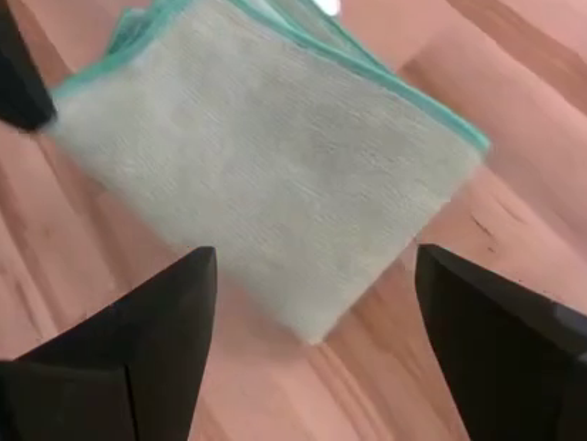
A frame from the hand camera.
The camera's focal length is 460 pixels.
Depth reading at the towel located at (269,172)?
~0.233 m
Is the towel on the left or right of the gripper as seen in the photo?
left
